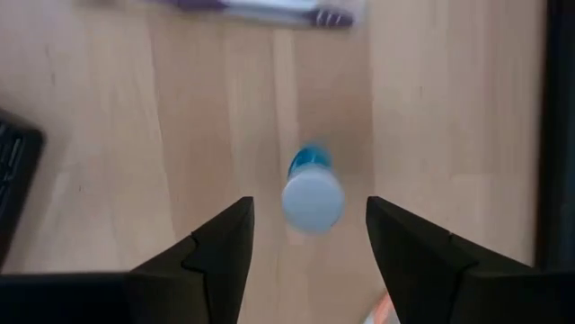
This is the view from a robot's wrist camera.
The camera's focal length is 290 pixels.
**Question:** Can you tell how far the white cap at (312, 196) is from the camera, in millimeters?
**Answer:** Around 104 millimeters.

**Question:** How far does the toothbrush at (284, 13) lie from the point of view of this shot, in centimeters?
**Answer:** Its depth is about 17.6 centimeters.

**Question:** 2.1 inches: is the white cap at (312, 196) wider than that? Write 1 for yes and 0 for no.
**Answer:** 0

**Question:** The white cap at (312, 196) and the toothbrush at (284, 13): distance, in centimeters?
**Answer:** Close to 12.5 centimeters.

